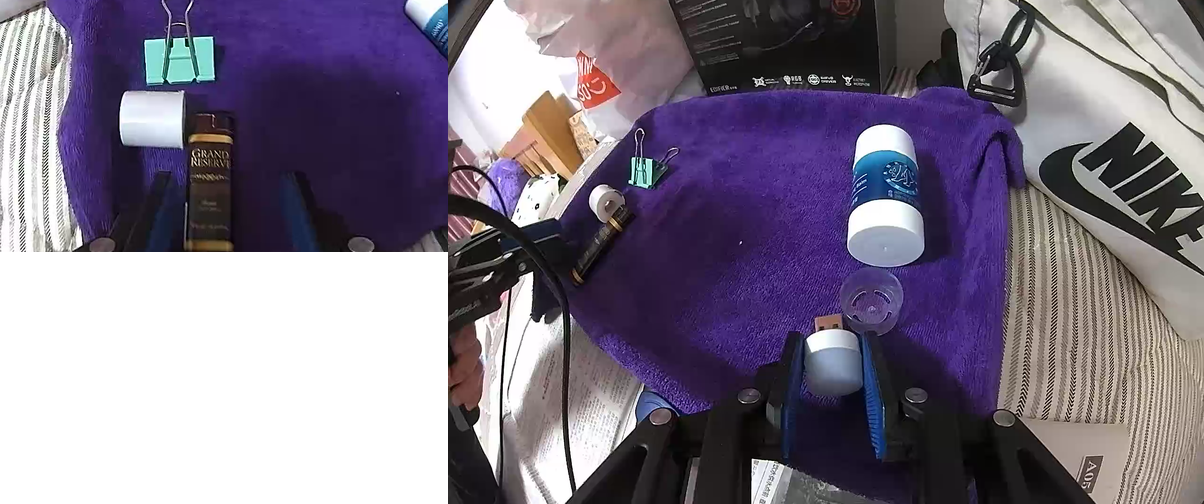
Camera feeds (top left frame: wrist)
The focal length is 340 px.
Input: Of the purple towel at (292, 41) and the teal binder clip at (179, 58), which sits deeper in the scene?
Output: the purple towel
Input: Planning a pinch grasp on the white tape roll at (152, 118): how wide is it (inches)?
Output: 1.3 inches
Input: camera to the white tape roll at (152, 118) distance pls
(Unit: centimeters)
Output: 16.1 centimeters
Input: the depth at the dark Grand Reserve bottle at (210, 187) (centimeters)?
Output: 16.0 centimeters
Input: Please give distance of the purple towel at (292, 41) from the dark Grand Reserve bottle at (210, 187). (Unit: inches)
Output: 4.8 inches
